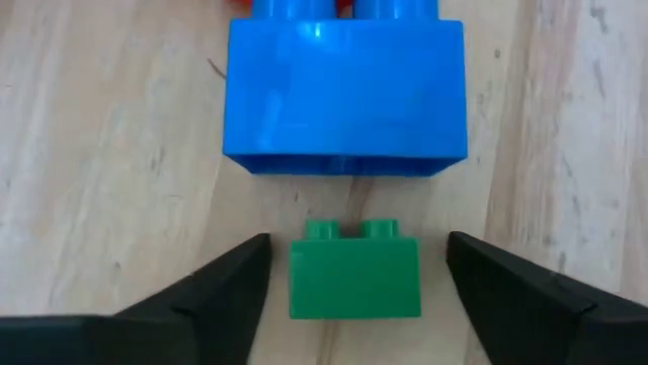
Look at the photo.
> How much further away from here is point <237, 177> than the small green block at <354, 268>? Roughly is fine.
0.04 m
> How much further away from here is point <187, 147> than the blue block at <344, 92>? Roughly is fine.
0.03 m
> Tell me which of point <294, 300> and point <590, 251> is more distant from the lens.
point <590, 251>
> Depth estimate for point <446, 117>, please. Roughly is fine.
0.09 m
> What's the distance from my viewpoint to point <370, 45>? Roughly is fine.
0.09 m
